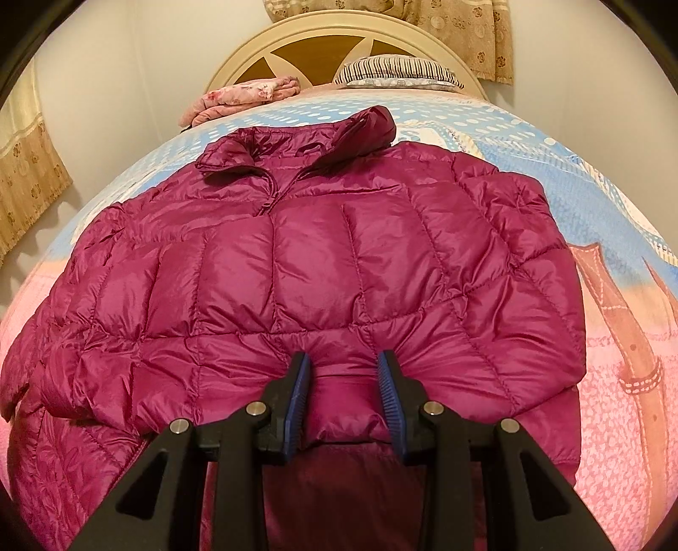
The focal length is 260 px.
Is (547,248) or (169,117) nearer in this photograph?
(547,248)

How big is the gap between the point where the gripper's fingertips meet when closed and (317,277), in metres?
0.046

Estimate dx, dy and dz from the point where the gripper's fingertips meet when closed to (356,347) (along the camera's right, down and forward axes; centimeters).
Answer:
(0.5, -1.1, -1.3)

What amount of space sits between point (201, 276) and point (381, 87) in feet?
4.159

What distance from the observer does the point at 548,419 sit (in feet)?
0.254

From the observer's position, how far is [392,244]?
0.453ft

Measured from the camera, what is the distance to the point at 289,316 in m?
0.125

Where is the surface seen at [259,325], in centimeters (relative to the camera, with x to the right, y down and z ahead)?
(-4.1, 1.6, 12.4)

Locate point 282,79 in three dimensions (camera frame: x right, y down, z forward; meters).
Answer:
(-0.300, -1.079, 0.965)

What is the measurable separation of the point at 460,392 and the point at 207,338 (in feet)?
0.404

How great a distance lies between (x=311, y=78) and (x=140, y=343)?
1.671 metres

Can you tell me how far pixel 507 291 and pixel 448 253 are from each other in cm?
3.8

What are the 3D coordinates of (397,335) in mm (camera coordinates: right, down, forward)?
(26, 20, 116)

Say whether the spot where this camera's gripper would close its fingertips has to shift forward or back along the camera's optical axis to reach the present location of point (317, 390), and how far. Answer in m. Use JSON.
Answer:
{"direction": "back", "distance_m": 0.023}

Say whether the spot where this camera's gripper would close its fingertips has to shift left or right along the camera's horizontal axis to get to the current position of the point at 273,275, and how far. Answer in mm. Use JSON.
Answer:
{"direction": "left", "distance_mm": 37}

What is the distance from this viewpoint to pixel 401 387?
0.084 meters

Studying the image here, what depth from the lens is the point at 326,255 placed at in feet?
0.449

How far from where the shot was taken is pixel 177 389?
105 millimetres

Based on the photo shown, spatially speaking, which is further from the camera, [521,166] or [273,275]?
[521,166]

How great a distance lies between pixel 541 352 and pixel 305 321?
0.378 ft

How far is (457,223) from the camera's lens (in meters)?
0.142

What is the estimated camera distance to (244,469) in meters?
0.049

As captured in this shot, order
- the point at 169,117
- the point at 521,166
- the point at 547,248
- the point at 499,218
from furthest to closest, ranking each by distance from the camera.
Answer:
the point at 169,117 → the point at 521,166 → the point at 499,218 → the point at 547,248

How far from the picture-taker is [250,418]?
0.069 metres

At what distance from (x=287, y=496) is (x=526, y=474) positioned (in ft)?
0.269

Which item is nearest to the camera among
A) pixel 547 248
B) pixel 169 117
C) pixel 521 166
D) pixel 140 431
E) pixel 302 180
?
pixel 140 431

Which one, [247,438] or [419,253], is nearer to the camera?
[247,438]
